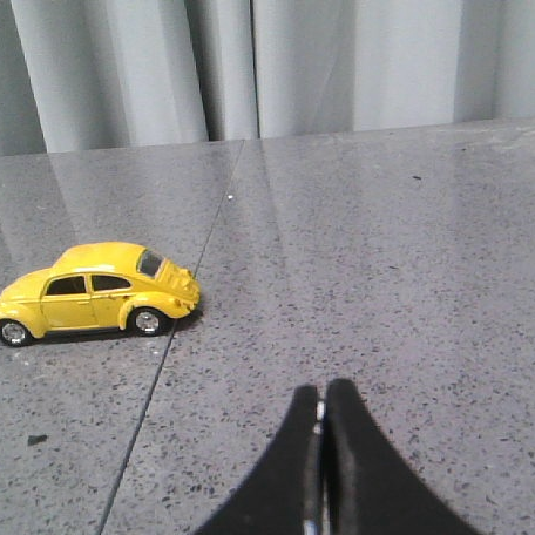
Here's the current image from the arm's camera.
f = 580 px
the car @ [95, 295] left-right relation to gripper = Left.
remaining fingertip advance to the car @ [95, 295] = 17 centimeters.
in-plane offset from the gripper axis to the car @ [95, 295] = 12 centimeters left; 4 centimeters down.
